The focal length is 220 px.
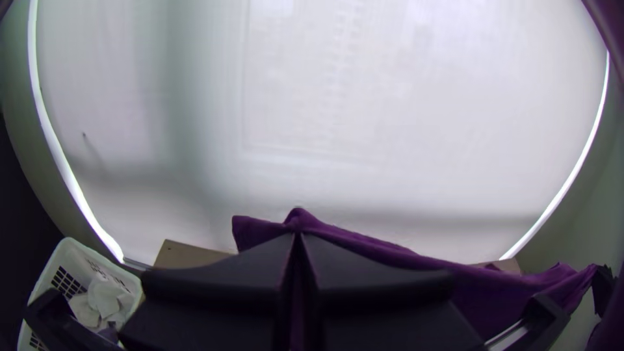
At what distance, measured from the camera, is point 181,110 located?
0.344 metres

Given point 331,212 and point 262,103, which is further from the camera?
point 331,212

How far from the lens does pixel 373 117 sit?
1.142ft

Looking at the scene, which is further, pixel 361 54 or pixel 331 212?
pixel 331 212

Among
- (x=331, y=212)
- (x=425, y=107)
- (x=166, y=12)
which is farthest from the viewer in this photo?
(x=331, y=212)

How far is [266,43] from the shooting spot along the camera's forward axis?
27.9 cm

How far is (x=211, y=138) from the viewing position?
1.260 feet

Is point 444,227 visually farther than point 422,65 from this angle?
Yes

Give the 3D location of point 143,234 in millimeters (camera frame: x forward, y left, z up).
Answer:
(600, 505, -183)

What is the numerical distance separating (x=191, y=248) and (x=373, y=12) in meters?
0.598

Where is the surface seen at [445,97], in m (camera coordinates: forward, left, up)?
(0.308, -0.260, 0.142)

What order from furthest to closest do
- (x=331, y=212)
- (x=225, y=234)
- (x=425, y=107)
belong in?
(x=225, y=234) > (x=331, y=212) > (x=425, y=107)

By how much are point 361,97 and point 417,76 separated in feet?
0.340

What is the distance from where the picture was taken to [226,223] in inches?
21.23

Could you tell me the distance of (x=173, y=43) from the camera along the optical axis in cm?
26.5

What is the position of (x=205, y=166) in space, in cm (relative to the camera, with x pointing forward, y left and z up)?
(42.4, 18.1, 2.7)

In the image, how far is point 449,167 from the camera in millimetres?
401

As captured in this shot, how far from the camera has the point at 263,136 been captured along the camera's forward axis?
1.253ft

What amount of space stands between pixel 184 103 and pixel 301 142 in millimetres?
217

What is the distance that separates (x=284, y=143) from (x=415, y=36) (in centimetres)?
28.8

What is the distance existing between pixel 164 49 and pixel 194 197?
1.075 feet

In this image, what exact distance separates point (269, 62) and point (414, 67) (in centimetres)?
22.5

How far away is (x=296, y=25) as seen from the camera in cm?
26.0
